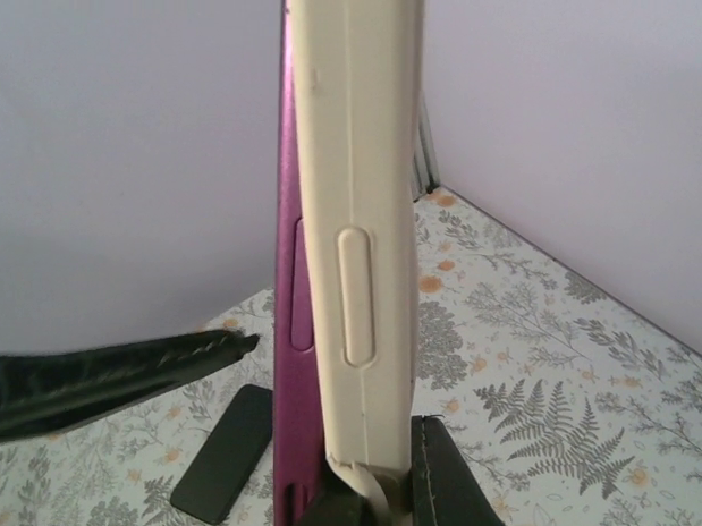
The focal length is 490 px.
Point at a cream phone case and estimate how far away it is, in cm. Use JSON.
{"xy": [355, 34], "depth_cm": 4.8}
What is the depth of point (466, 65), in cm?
58.7
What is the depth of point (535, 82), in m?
0.500
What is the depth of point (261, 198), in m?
0.692
